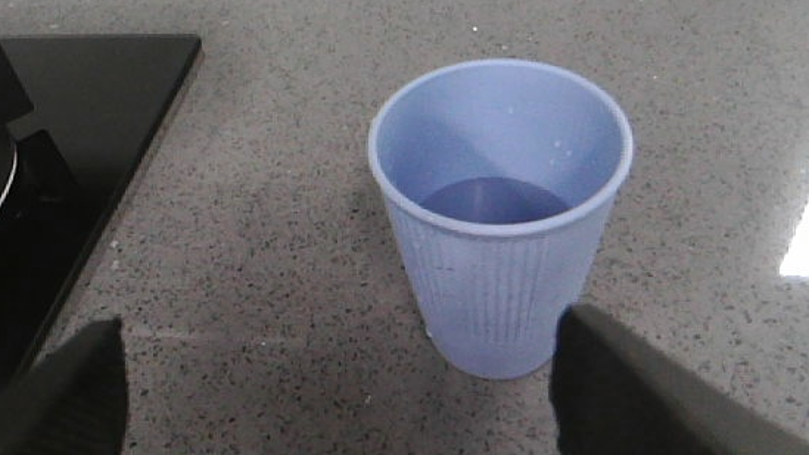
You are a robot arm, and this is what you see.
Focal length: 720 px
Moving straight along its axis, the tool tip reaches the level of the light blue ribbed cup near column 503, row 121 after 15.8 cm.
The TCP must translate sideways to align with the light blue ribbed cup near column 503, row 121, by 6.1 cm right.
